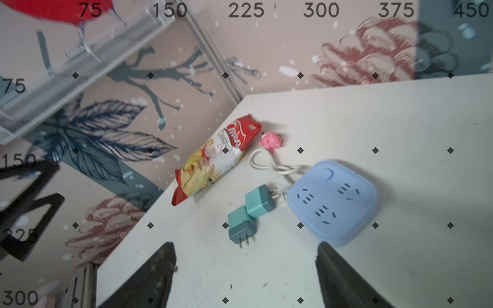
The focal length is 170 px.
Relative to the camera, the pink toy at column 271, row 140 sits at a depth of 15.1 inches.
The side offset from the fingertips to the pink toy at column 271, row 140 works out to 2.4 inches right.
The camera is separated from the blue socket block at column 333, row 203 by 9.1 inches.
